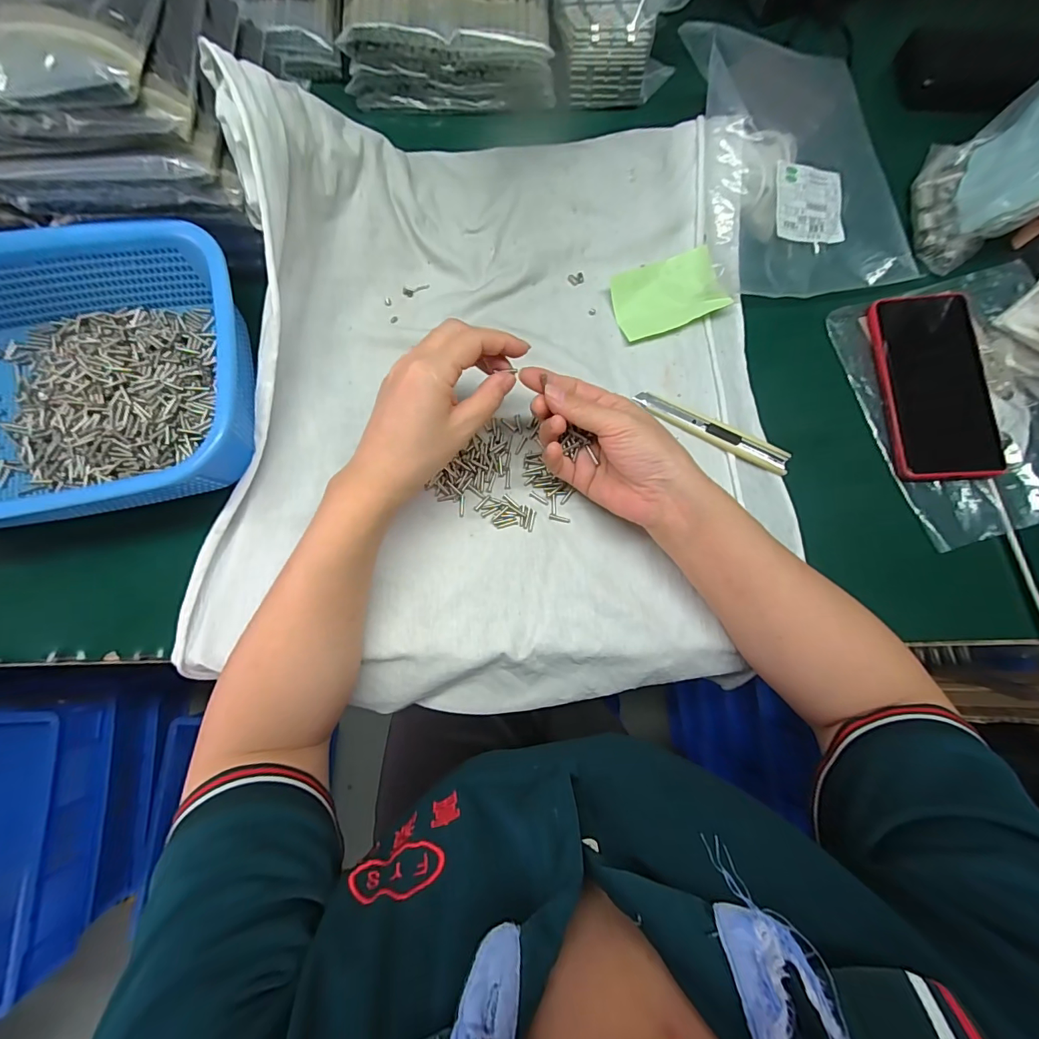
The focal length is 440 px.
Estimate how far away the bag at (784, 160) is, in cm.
38.6
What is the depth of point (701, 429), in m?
0.358
